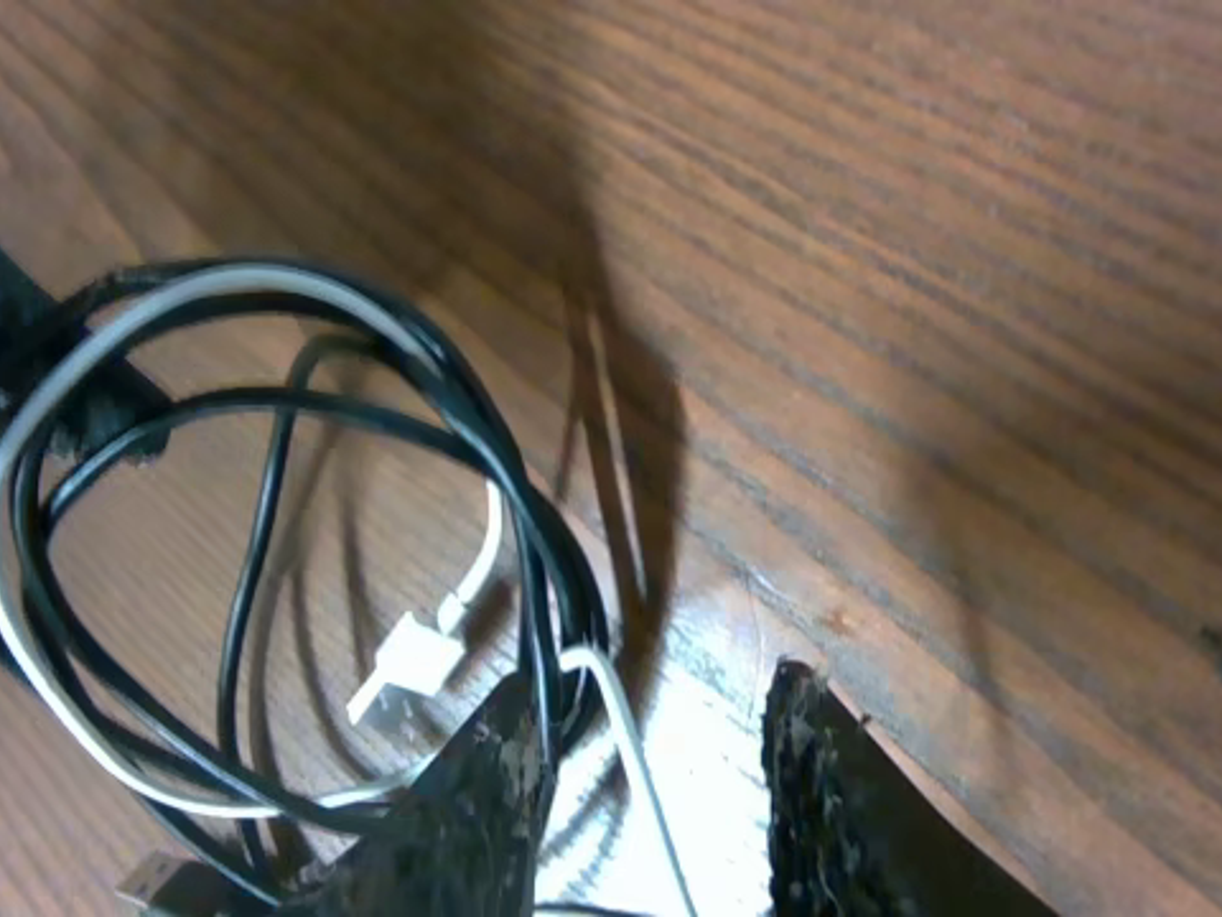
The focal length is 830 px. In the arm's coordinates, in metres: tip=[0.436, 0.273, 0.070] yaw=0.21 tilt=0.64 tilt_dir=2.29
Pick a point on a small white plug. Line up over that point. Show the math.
Small white plug: at (413, 655)
Going straight down, the gripper lands at: (766, 673)
Offset right in the picture: about -0.082 m
Offset up in the picture: about 0.000 m
Picture right, in the arm's axes = (cos(yaw), sin(yaw)) = (cos(0.21), sin(0.21)) = (0.978, 0.208)
Picture up, in the arm's axes = (-sin(yaw), cos(yaw)) = (-0.208, 0.978)
Move = offset right * picture right + offset up * picture up = -0.082 * (0.978, 0.208) + 0.000 * (-0.208, 0.978) = (-0.080, -0.017) m
New position = tip + move = (0.436, 0.273) + (-0.080, -0.017) = (0.356, 0.256) m
Distance to move = sqrt((-0.080)^2 + (-0.017)^2) = 0.082 m
Lined up already (within 0.02 m)? 0.082 >= 0.02, so no
